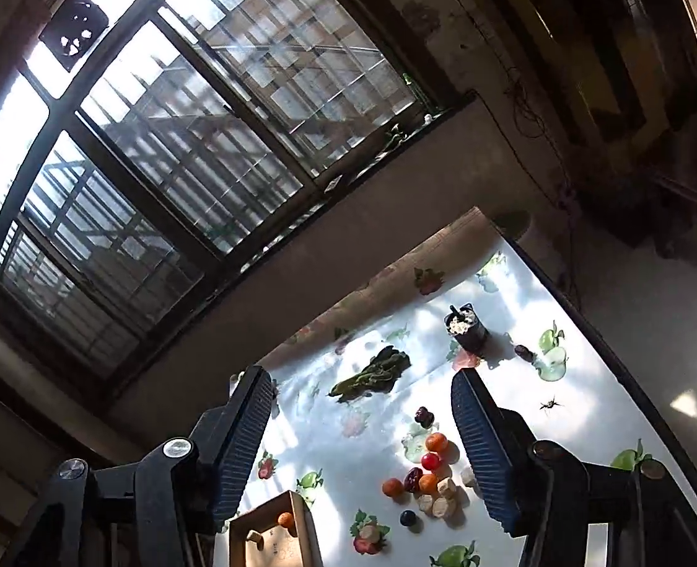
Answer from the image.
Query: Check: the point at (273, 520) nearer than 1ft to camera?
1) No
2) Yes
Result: 1
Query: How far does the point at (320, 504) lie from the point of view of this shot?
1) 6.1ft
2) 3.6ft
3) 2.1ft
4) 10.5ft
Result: 3
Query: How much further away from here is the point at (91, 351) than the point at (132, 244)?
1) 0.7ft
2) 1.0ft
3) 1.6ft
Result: 2
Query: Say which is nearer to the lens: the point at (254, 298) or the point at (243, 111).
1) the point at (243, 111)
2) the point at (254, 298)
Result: 1
